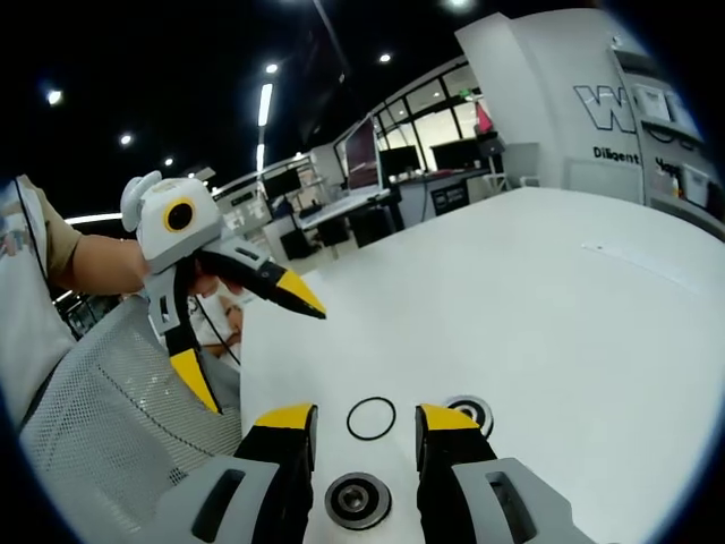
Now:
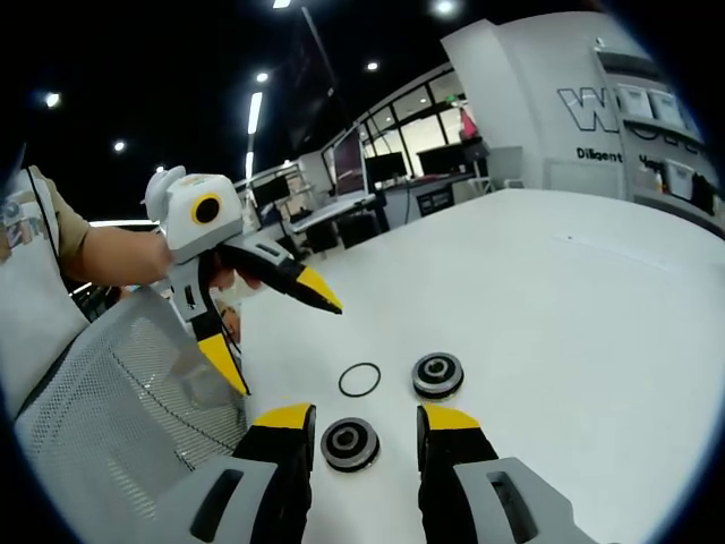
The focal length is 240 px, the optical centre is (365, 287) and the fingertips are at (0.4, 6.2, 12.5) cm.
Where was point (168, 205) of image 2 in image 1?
[141, 213]
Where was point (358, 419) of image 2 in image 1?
[367, 475]
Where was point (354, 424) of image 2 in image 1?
[362, 481]
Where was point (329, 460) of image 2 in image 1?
[336, 521]
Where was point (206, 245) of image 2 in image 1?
[182, 252]
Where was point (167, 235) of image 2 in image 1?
[141, 244]
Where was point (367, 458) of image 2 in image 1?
[378, 519]
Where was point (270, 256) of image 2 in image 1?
[249, 260]
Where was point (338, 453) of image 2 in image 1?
[345, 515]
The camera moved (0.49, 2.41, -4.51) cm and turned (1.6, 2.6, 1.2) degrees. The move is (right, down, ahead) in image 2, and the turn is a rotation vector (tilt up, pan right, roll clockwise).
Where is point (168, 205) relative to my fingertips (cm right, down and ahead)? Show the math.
In image 1: (141, 213)
Lens distortion: too large to triangulate
Depth: about 13.1 cm
Right of the camera: about -15.3 cm
Down from the camera: about -6.4 cm
Offset = (right, down, depth) - fingertips = (-15.3, -6.4, 13.1) - (0.4, 6.2, 12.5) = (-15.7, -12.6, 0.6) cm
Would closing now pinch that exact spot? no
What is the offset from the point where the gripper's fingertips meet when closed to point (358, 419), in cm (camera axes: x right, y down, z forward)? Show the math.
In image 1: (367, 475)
Lens distortion: too large to triangulate
Depth: about 16.0 cm
Right of the camera: about -0.5 cm
Down from the camera: about 9.8 cm
Offset = (right, down, depth) - fingertips = (-0.5, 9.8, 16.0) - (0.4, 6.2, 12.5) = (-0.9, 3.6, 3.5) cm
Would closing now pinch that exact spot? no
